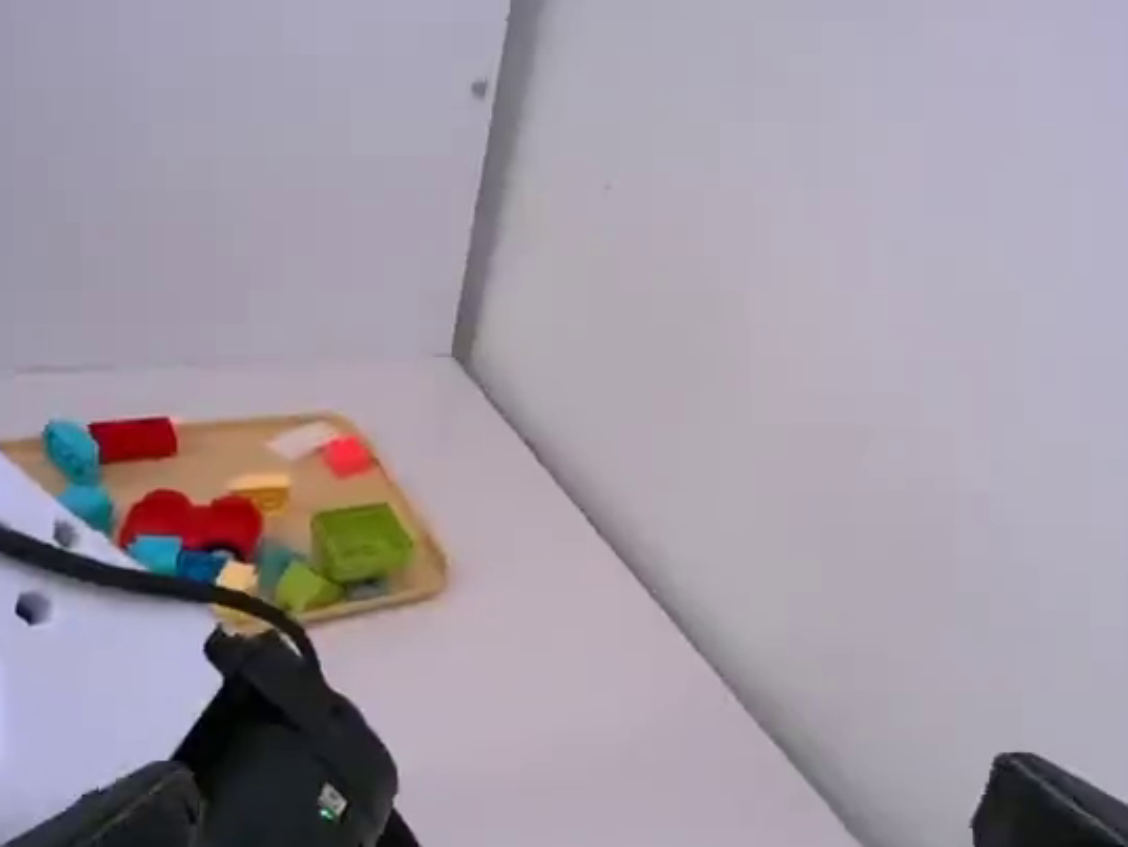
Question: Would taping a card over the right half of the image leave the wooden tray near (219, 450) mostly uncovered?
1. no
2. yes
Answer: 2. yes

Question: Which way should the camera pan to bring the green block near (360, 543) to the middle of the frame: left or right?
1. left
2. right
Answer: 1. left

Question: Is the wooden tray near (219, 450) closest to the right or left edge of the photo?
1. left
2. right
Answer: 1. left

